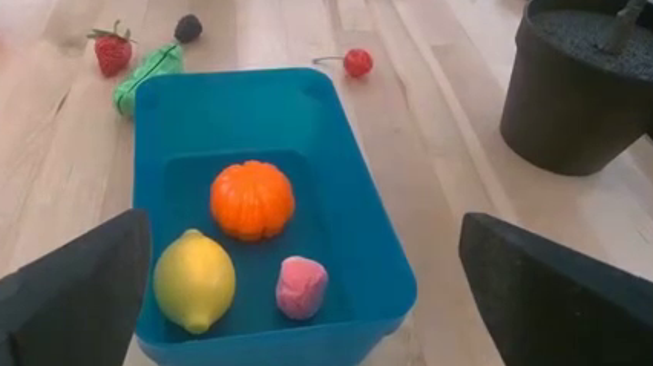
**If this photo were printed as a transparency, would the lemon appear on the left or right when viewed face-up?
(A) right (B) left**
B

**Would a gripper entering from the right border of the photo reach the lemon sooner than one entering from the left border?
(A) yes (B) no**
B

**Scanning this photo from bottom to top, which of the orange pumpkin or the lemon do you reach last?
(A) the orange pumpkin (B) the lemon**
A

